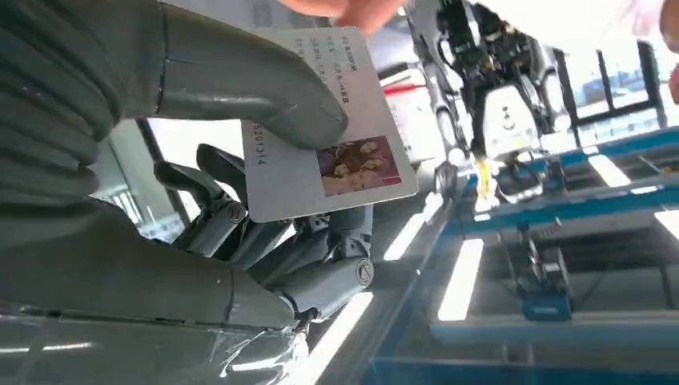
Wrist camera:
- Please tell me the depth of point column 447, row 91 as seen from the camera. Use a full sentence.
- The camera sees point column 447, row 91 at a depth of 6.4 ft.
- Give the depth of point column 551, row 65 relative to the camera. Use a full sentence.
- The z-distance from the camera to point column 551, row 65 is 6.2 ft.
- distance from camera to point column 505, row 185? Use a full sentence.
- The image puts point column 505, row 185 at a depth of 6.6 ft.
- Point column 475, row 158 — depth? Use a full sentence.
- The range from the camera to point column 475, row 158 is 6.4 ft.
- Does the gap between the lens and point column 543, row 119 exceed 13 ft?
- No
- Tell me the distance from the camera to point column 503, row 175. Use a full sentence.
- From the lens, point column 503, row 175 is about 6.6 ft away.
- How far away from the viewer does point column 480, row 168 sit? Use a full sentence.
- In this image, the depth of point column 480, row 168 is roughly 6.5 ft.
